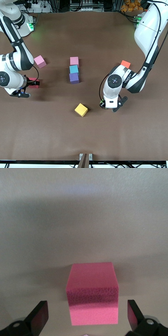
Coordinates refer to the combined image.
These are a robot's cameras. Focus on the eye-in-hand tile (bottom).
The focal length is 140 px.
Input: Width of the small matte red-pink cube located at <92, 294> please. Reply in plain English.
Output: roughly 57mm
